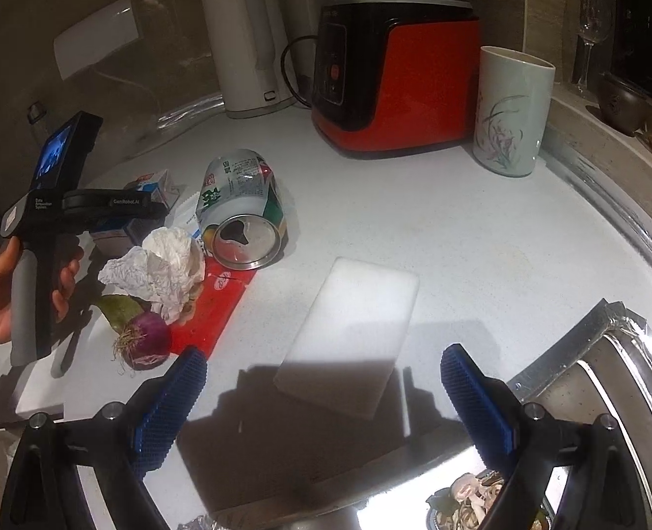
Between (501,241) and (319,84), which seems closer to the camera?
(501,241)

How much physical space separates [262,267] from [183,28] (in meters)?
0.564

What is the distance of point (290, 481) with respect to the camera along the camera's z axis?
13.8 centimetres

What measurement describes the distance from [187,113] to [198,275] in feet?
1.673

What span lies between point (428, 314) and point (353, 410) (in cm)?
8.3

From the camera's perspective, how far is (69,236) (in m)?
0.192

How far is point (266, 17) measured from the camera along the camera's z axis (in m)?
0.347

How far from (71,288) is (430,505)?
0.307 m

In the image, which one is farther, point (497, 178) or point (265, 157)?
point (265, 157)

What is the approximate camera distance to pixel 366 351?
0.179 meters

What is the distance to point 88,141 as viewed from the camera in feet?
0.600

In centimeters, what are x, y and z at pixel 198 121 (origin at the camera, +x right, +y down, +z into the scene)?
(-25.4, -28.8, 51.9)

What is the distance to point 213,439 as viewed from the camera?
157 millimetres

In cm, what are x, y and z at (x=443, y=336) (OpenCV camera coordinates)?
(7.8, 4.7, 18.6)

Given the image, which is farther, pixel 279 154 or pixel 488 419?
pixel 279 154

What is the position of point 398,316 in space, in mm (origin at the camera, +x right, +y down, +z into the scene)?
(44, 31, 178)

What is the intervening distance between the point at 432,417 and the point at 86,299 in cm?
33.4

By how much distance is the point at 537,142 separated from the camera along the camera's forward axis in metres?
0.252

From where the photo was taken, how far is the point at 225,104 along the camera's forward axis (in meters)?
0.489

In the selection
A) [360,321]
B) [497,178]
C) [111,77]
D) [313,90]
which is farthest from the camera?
[111,77]

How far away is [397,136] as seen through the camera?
0.308 m

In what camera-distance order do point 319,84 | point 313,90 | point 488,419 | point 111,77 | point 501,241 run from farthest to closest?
point 111,77, point 313,90, point 319,84, point 501,241, point 488,419

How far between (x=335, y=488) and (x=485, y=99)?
0.359 m
